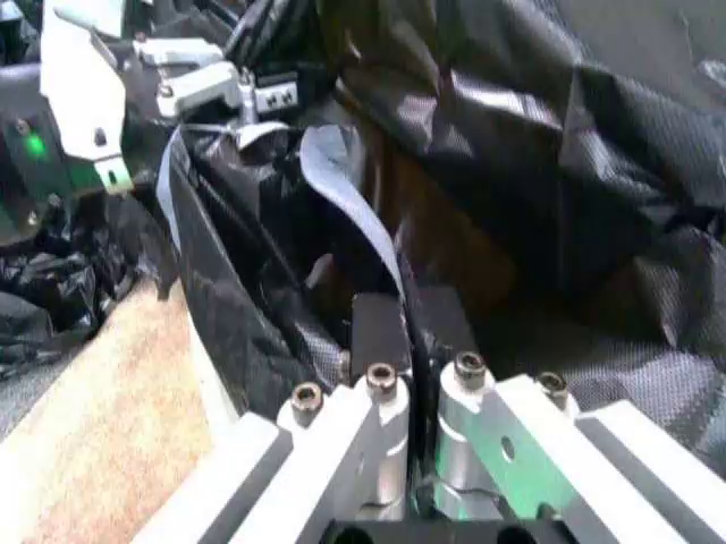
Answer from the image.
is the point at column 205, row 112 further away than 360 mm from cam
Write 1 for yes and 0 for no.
0
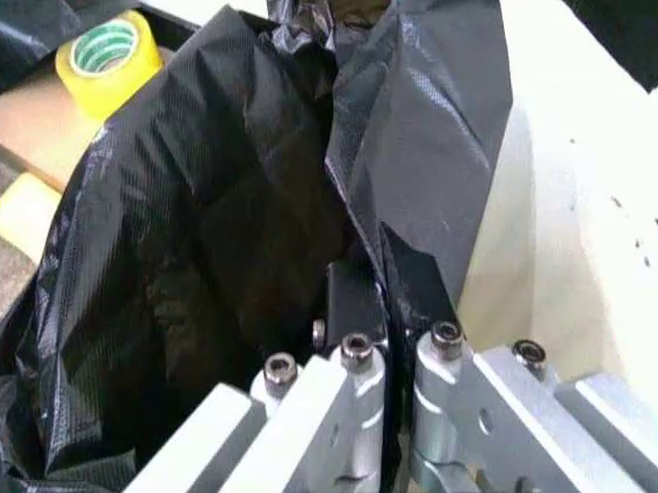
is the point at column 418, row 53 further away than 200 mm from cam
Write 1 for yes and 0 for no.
0
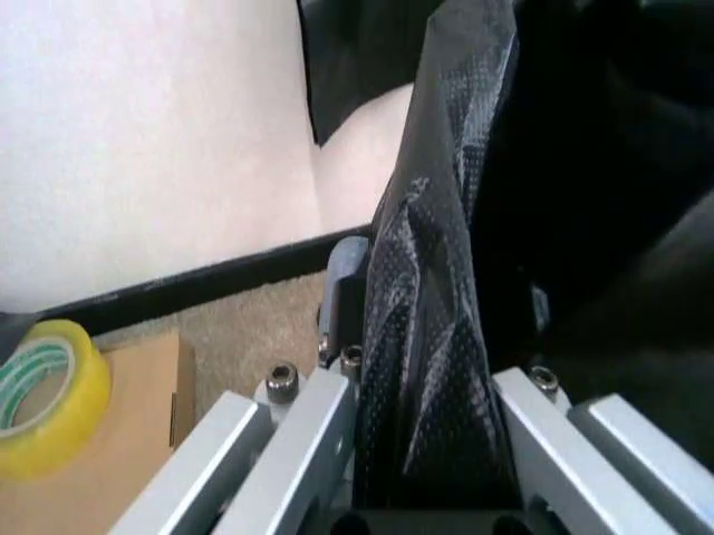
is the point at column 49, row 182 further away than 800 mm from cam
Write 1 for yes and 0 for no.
0
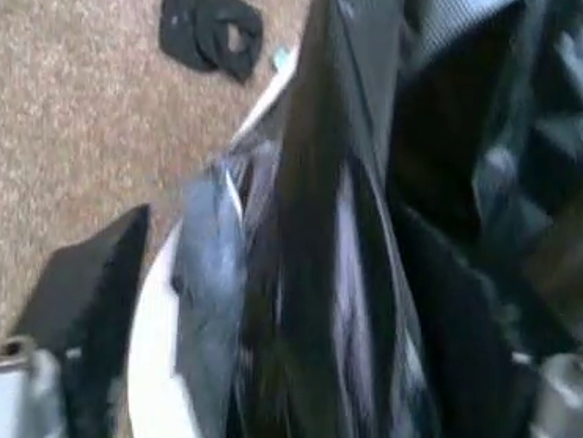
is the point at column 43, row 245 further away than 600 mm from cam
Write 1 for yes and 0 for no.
0
